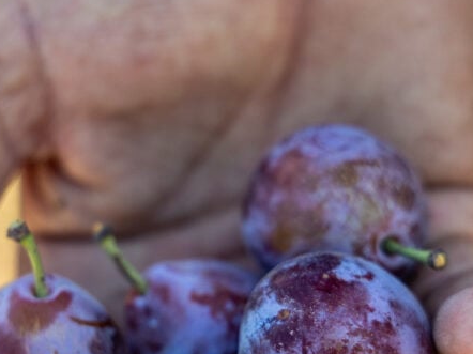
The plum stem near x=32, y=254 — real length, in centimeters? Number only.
1.4

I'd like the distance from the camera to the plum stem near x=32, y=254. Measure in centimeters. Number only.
26.8

